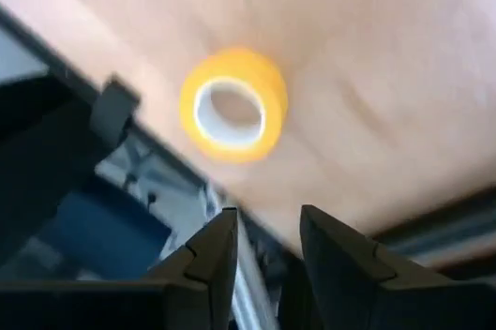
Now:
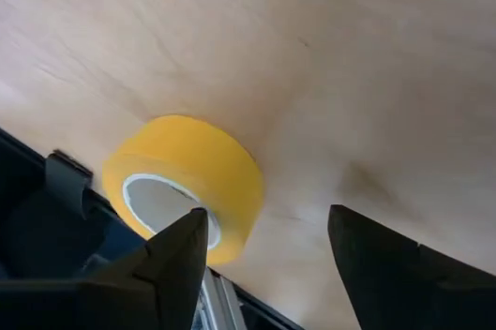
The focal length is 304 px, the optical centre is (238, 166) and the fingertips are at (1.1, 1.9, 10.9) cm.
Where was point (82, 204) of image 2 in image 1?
[119, 130]
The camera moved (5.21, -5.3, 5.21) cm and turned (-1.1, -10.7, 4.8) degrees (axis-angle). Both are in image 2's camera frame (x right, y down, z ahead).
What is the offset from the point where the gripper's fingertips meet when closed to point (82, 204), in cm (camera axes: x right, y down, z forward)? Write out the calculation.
Same point in image 1: (119, 130)
Lens distortion: small
Corrected for the turn = (119, 130) rotated by (1.1, 10.7, -4.8) degrees = (178, 133)
Disparity in x = 178 - 82 = 96 px
Pixels from centre = 178 - 238 = -60 px
Depth = (focal length * move right - pixels from centre * move ahead) / disparity = (304 * 5.21 - (-60) * 5.21) / 96 = (1583.84 - (-312.6)) / 96 = 1896.44 / 96 = 19.8 cm
Right of the camera = (x - centre x) * depth / focal length = (82 - 238) * 19.8 / 304 = -10.2 cm
Down from the camera = (y - centre y) * depth / focal length = (204 - 166) * 19.8 / 304 = 2.5 cm
Offset = (right, down, depth) - fingertips = (-10.2, 2.5, 19.8) - (1.1, 1.9, 10.9) = (-11.3, 0.6, 8.9) cm
Between the fingers? no
